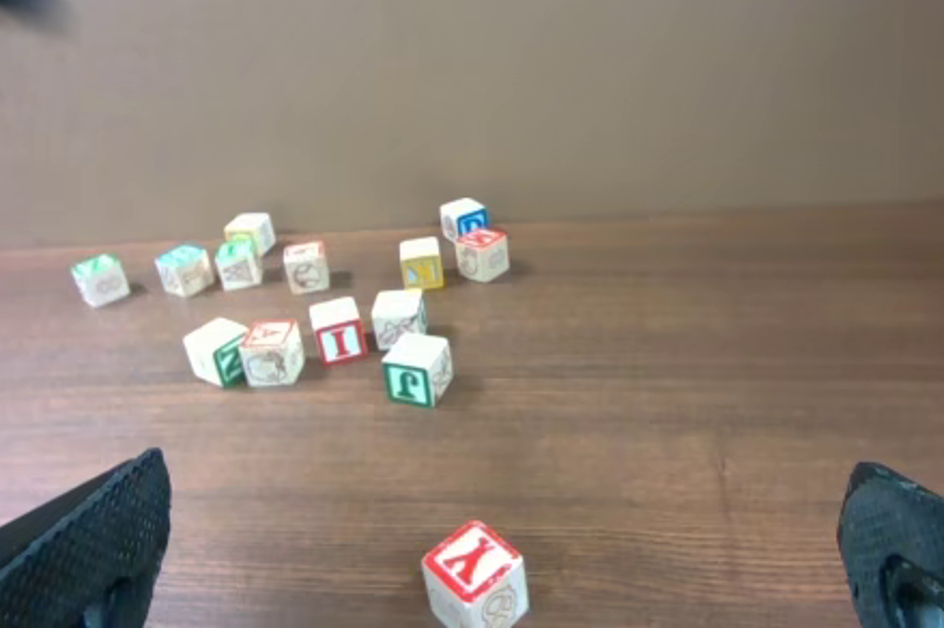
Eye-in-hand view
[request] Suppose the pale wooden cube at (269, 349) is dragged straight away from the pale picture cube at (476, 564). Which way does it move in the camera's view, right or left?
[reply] left
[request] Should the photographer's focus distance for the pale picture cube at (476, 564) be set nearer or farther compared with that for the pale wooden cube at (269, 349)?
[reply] nearer
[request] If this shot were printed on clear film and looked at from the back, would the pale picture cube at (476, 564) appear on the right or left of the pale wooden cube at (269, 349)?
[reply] left
